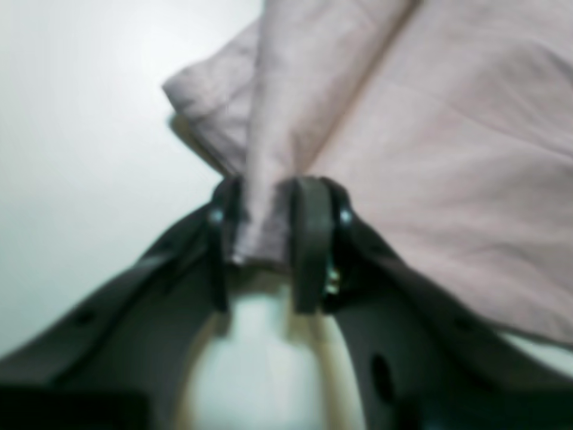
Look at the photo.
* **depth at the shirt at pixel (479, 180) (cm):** 14.4
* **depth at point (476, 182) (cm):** 14.3
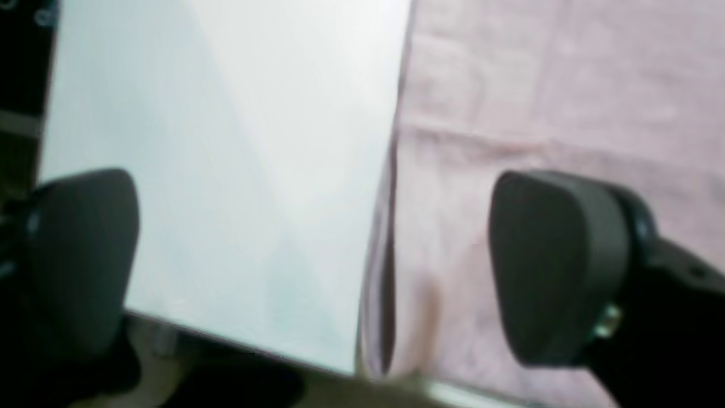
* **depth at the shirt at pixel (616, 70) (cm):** 20.0
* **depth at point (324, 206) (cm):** 21.1
